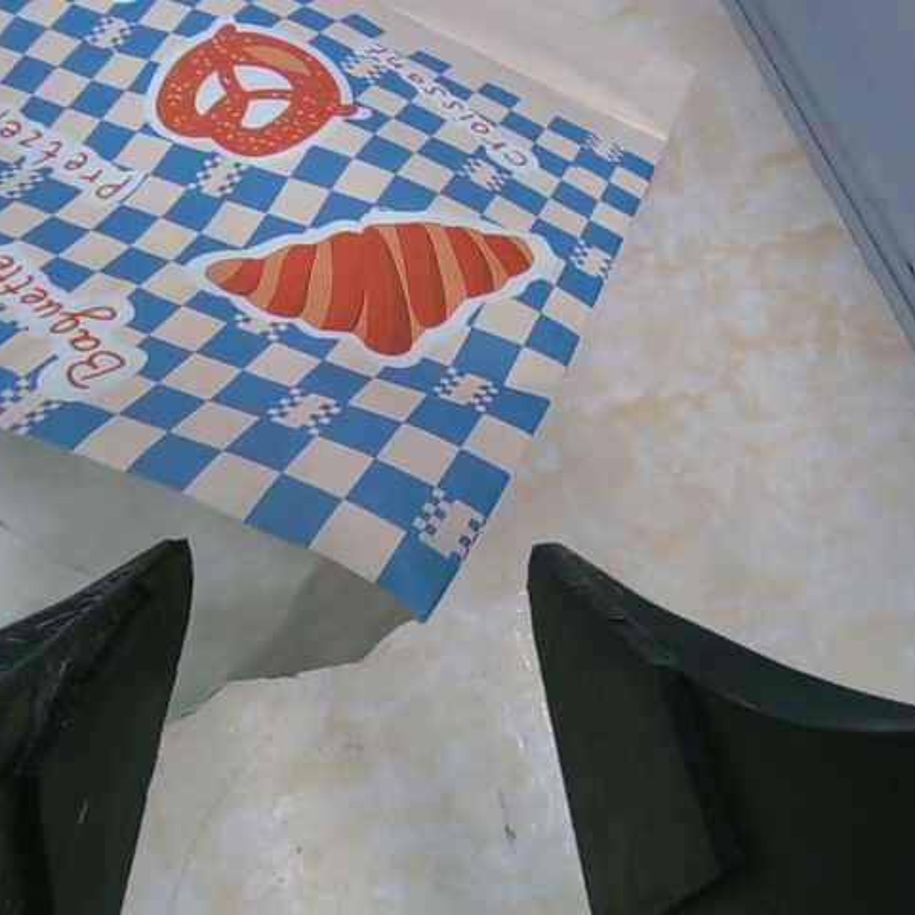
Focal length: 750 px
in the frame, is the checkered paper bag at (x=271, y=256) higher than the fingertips Yes.
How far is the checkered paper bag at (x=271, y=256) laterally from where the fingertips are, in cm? 2.2 cm left.
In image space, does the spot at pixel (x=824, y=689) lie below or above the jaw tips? Below.
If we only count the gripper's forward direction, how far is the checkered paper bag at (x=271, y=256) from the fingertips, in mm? Approximately 76 mm.
